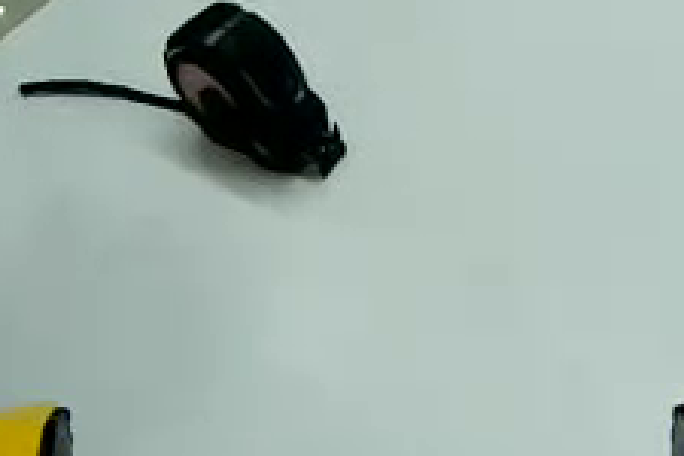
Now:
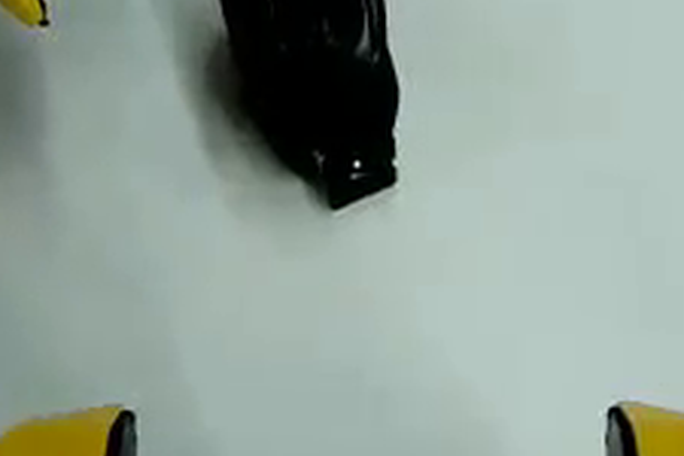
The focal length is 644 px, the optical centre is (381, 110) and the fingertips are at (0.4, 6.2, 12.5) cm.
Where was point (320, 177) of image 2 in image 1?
[311, 164]
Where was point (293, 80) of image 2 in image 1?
[275, 118]
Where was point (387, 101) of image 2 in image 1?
[322, 112]
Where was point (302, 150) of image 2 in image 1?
[294, 156]
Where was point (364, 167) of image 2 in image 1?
[328, 148]
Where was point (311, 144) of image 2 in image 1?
[299, 150]
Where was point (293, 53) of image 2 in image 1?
[273, 108]
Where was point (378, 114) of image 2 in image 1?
[320, 120]
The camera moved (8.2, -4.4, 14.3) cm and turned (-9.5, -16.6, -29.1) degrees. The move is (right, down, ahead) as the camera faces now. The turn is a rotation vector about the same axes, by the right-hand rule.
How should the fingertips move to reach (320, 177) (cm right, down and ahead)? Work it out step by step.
In image 1: (311, 164)
Lens distortion: small
Corrected for the turn = (311, 164) rotated by (9.5, 16.6, 29.1) degrees = (501, 67)
Parallax in x = 501 - 320 = 181 px
Pixels from centre = 501 - 381 = 120 px
Depth = (focal length · move right - pixels from centre · move ahead) / parallax = (644 · 8.2 - 120 · 14.3) / 181 = (5280.8 - 1716) / 181 = 3564.8 / 181 = 19.7 cm
Right of the camera = (x - centre x) · depth / focal length = (320 - 381) · 19.7 / 644 = -1.9 cm
Down from the camera = (y - centre y) · depth / focal length = (177 - 110) · 19.7 / 644 = 2.0 cm
From the fingertips = (right, down, depth) - fingertips = (-1.9, 2.0, 19.7) - (0.4, 6.2, 12.5) = (-2.3, -4.2, 7.2) cm
Would closing now pinch that exact spot? no
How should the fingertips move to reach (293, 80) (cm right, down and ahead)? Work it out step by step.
In image 1: (275, 118)
Lens distortion: small
Corrected for the turn = (275, 118) rotated by (9.5, 16.6, 29.1) degrees = (492, 8)
Parallax in x = 492 - 293 = 199 px
Pixels from centre = 492 - 381 = 111 px
Depth = (focal length · move right - pixels from centre · move ahead) / parallax = (644 · 8.2 - 111 · 14.3) / 199 = (5280.8 - 1587.3) / 199 = 3693.5 / 199 = 18.6 cm
Right of the camera = (x - centre x) · depth / focal length = (293 - 381) · 18.6 / 644 = -2.5 cm
Down from the camera = (y - centre y) · depth / focal length = (80 - 110) · 18.6 / 644 = -0.9 cm
From the fingertips = (right, down, depth) - fingertips = (-2.5, -0.9, 18.6) - (0.4, 6.2, 12.5) = (-2.9, -7.1, 6.1) cm
Would closing now pinch that exact spot? no
